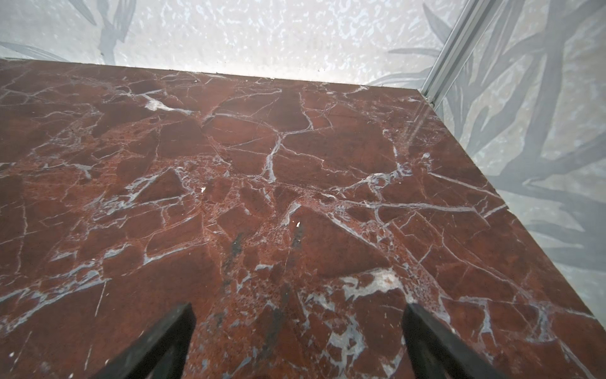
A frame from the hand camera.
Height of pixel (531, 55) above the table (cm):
9
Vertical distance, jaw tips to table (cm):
7
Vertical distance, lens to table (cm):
18
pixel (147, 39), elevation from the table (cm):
3
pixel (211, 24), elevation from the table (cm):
5
